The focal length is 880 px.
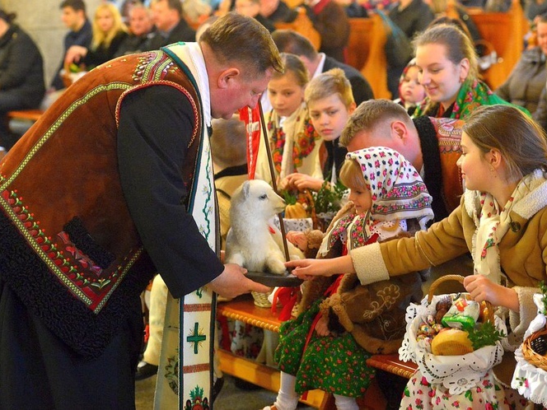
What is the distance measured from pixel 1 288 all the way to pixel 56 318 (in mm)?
238

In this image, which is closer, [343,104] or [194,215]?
[194,215]

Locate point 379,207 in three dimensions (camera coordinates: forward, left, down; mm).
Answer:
(3072, -371, 7)

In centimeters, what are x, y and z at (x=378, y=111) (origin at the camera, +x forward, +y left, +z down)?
(338, -40, -36)

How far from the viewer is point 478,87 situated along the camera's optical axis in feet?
13.8

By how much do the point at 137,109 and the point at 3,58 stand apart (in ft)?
29.9

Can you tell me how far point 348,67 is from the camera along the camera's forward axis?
5182 millimetres

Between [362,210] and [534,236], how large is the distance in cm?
67

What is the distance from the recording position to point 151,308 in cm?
388

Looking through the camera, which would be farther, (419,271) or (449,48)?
(449,48)

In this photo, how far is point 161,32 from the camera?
931 centimetres

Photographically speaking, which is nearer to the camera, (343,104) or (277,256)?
(277,256)

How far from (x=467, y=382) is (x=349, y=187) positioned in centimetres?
85

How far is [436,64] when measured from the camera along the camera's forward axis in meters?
4.11

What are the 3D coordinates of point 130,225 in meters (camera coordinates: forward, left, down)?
(2.61, 0.43, 0.06)

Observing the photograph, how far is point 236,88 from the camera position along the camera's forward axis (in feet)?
8.82

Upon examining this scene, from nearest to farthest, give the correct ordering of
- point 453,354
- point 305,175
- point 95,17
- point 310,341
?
point 453,354 → point 310,341 → point 305,175 → point 95,17

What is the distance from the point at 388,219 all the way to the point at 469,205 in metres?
0.32

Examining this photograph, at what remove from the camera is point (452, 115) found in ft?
13.5

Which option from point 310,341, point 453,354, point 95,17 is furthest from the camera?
point 95,17

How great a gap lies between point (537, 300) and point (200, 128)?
1096 millimetres

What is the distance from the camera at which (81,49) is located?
10854 millimetres

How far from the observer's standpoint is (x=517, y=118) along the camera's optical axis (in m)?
2.73
